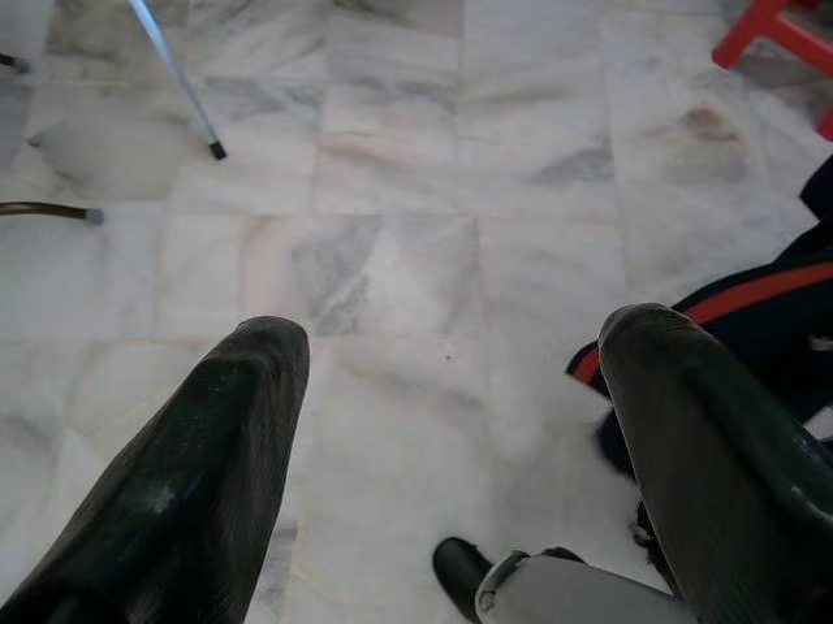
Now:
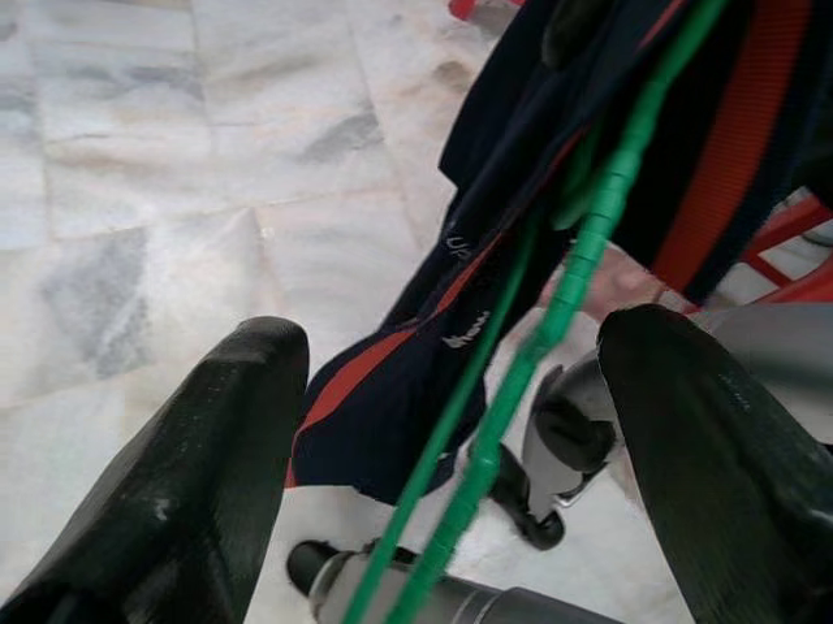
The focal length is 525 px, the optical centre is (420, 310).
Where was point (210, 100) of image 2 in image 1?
[460, 116]
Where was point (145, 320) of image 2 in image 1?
[363, 295]
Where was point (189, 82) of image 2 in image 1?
[446, 98]
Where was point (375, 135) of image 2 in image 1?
[607, 170]
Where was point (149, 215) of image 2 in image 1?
[387, 206]
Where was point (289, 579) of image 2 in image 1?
[433, 568]
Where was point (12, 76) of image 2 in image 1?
[312, 79]
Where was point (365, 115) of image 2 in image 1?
[601, 149]
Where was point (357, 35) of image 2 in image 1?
[608, 73]
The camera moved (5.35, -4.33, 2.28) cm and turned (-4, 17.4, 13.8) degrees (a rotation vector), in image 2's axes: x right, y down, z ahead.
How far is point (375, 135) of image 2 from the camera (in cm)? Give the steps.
Match in image 1: (607, 170)
Lens distortion: small
With the camera's turn undone = (607, 170) rotated by (4, -17.4, -13.8) degrees = (403, 117)
Shift in x = 403 - 375 = 28 px
Pixels from centre = 403 - 420 = -17 px
Depth = (focal length * move right - pixels from centre * move ahead) / shift = (525 * 5.35 - (-17) * 2.28) / 28 = (2808.75 - (-38.76)) / 28 = 2847.51 / 28 = 101.7 cm
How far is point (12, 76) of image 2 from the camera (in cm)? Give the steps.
Match in image 1: (312, 79)
Lens distortion: small
With the camera's turn undone = (312, 79) rotated by (4, -17.4, -13.8) degrees = (52, 57)
Shift in x = 52 - 12 = 40 px
Pixels from centre = 52 - 420 = -368 px
Depth = (focal length * move right - pixels from centre * move ahead) / shift = (525 * 5.35 - (-368) * 2.28) / 40 = (2808.75 - (-839.04)) / 40 = 3647.79 / 40 = 91.2 cm
